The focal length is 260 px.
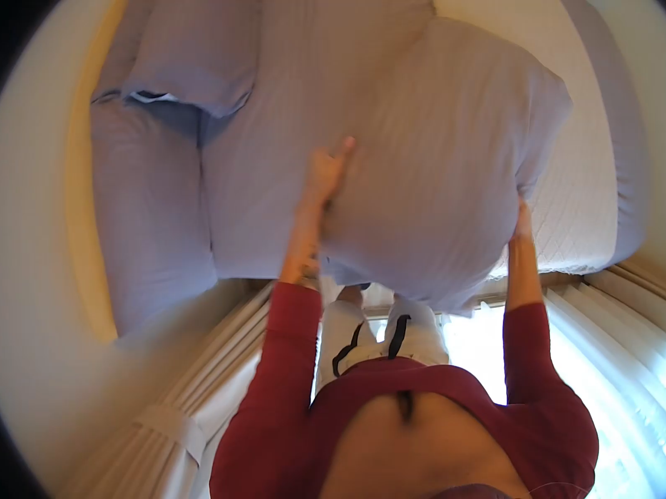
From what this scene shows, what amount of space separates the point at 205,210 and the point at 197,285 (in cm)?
23.4

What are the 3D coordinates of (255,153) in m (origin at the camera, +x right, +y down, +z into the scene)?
(-0.213, -0.259, 0.637)

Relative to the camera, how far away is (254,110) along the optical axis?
2.019 feet

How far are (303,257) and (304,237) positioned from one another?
0.093ft

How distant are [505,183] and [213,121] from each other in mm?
763

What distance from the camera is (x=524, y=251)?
1.168 ft

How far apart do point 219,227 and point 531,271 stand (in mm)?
778

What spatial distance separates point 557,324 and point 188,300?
1.450 m

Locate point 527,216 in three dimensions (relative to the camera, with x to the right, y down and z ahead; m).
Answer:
(0.341, -0.061, 0.355)

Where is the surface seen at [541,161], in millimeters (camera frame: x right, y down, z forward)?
(381, -169, 336)

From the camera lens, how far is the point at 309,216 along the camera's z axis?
14.80 inches

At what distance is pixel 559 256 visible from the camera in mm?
531

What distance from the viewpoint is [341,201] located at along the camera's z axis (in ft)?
1.264

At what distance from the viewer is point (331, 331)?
2.280 feet

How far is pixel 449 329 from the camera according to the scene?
1022 mm

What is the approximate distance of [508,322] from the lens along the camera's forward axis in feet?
1.149

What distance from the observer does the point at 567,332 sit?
679 mm
